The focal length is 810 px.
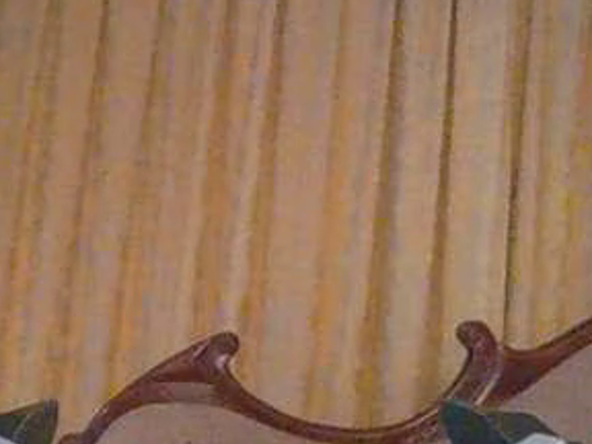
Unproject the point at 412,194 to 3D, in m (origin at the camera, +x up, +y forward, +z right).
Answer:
(0.079, 2.364, 0.327)

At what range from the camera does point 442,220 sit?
2370 mm

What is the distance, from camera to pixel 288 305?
2337mm

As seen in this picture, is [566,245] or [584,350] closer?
[584,350]

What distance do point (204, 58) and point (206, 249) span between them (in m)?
0.563

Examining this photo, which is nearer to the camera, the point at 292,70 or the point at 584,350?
the point at 584,350

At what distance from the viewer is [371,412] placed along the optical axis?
2.327 m

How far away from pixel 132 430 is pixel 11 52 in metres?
1.237

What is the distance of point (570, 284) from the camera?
2451 millimetres

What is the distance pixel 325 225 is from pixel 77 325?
30.71 inches

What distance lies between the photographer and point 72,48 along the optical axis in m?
2.350

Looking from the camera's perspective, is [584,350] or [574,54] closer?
[584,350]

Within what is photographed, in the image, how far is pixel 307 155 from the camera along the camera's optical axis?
2372 millimetres

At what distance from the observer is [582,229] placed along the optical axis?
2.459 m

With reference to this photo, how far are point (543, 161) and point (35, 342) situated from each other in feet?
5.165

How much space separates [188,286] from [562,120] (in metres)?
1.198

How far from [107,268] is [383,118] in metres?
0.913

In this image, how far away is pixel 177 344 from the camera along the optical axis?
2289 millimetres

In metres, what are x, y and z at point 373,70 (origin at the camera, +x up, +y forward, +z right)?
(0.441, 2.407, 0.221)

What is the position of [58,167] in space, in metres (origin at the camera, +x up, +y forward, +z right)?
(0.160, 2.327, -0.698)

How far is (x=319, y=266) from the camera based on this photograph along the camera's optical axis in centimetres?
235.3
